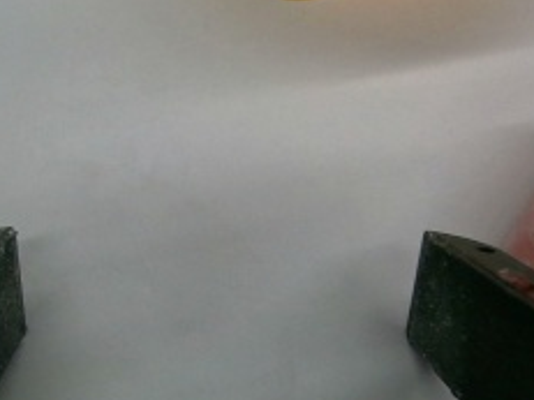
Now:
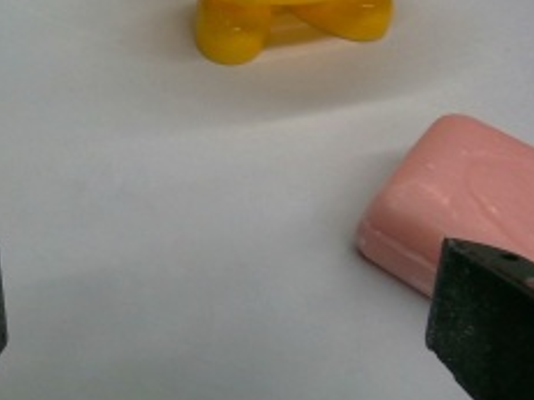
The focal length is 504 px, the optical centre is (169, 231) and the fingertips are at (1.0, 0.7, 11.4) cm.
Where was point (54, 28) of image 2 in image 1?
out of view
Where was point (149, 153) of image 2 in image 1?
[189, 124]
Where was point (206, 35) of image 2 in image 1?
out of view
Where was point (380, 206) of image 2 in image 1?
out of view
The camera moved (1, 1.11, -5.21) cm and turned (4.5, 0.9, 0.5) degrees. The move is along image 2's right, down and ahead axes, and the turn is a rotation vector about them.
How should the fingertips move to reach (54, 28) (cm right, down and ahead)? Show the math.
In image 1: out of view, so can't triangulate
Estimated depth: about 21.8 cm
Right of the camera = (x - centre x) * depth / focal length = (54 - 169) * 21.8 / 504 = -5.0 cm
Down from the camera = (y - centre y) * depth / focal length = (28 - 231) * 21.8 / 504 = -8.8 cm
From the fingertips = (right, down, depth) - fingertips = (-5.0, -8.8, 21.8) - (1.0, 0.7, 11.4) = (-6.0, -9.5, 10.4) cm
Between the fingers? no
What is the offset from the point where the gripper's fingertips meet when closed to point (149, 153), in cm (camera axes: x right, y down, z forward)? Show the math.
In image 1: (189, 124)
Lens distortion: small
Corrected for the turn = (189, 124) rotated by (-4.5, -0.9, -0.5) degrees = (180, 165)
Shift in x = 180 - 149 = 31 px
Pixels from centre = 180 - 169 = 11 px
Depth = (focal length * move right - pixels from centre * move ahead) / shift = (504 * 1 - 11 * (-5.21)) / 31 = (504 - (-57.31)) / 31 = 561.31 / 31 = 18.1 cm
Right of the camera = (x - centre x) * depth / focal length = (149 - 169) * 18.1 / 504 = -0.7 cm
Down from the camera = (y - centre y) * depth / focal length = (153 - 231) * 18.1 / 504 = -2.8 cm
From the fingertips = (right, down, depth) - fingertips = (-0.7, -2.8, 18.1) - (1.0, 0.7, 11.4) = (-1.7, -3.5, 6.7) cm
Between the fingers? no
